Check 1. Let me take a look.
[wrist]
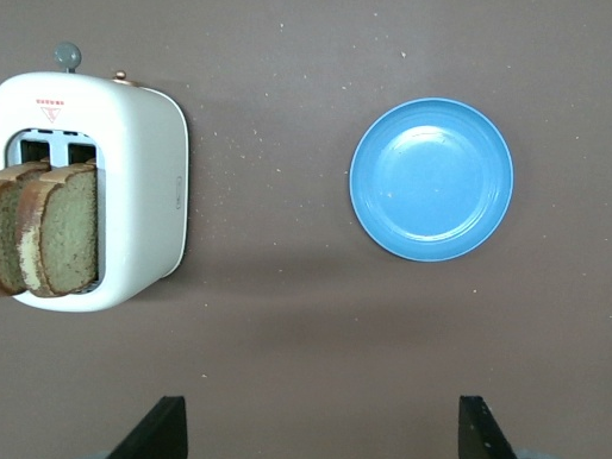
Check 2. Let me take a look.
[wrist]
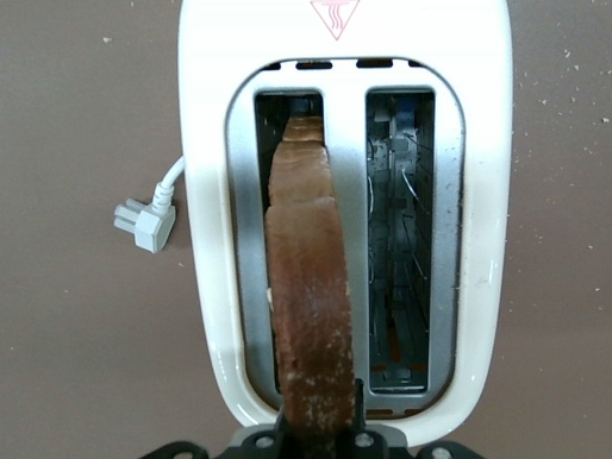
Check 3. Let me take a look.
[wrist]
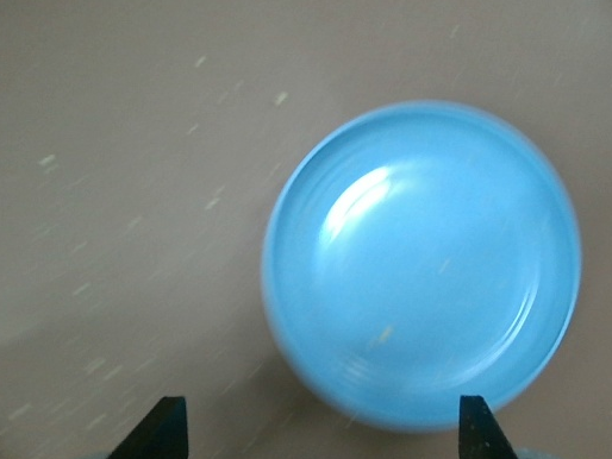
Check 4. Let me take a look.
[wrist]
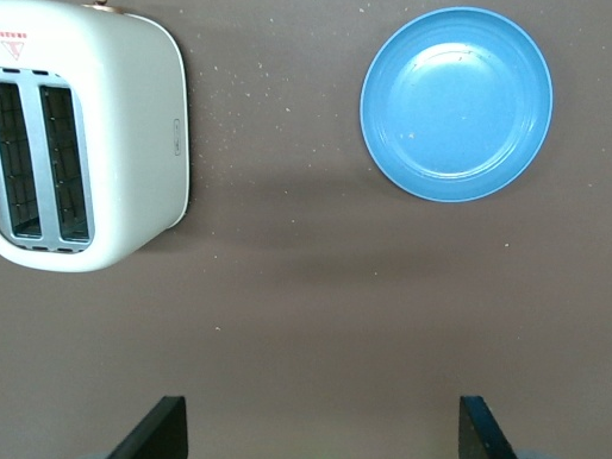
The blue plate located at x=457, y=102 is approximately 8 inches in width.
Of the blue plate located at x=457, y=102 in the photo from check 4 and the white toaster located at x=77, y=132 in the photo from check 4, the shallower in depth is the white toaster.
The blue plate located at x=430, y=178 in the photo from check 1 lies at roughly 23 inches from the camera.
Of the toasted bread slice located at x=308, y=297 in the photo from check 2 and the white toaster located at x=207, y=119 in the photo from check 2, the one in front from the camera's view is the toasted bread slice.
